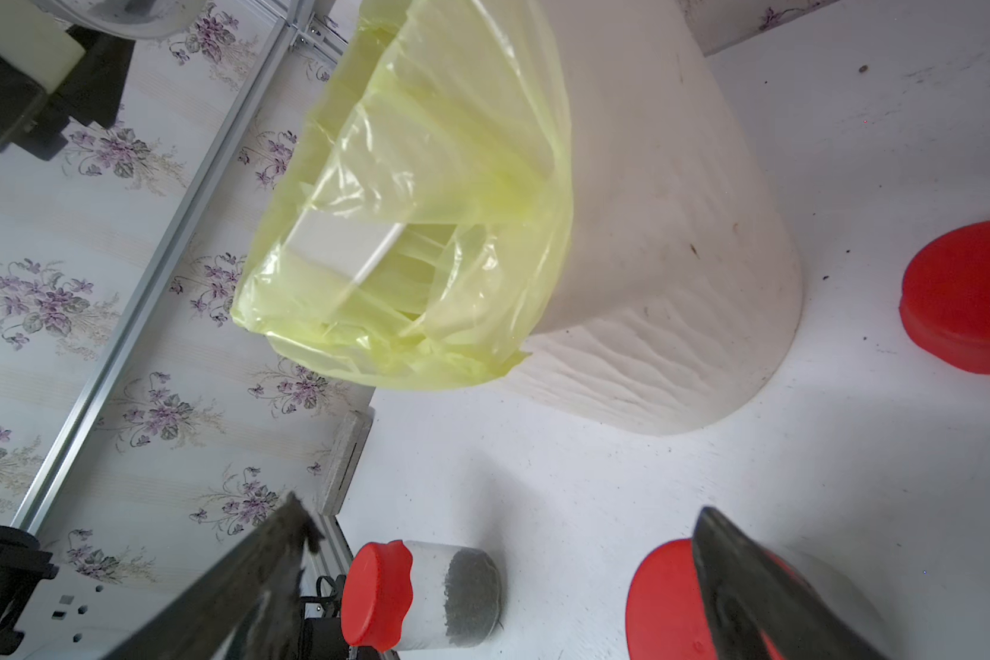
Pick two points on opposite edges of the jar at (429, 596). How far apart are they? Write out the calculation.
True size ≈ 13.7 cm
Edge pixels: (343, 596), (499, 596)
Apparent size = 499 − 343 = 156 px
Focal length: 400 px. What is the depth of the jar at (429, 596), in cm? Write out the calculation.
Depth = focal length × true size ÷ apparent size = 400 × 13.7 ÷ 156 = 35.1 cm
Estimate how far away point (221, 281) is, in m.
0.684
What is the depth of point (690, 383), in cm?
24.3
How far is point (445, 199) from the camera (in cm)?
11.6
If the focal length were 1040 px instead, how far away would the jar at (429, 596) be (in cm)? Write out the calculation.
Depth = focal length × true size ÷ apparent size = 1040 × 13.7 ÷ 156 = 91.3 cm
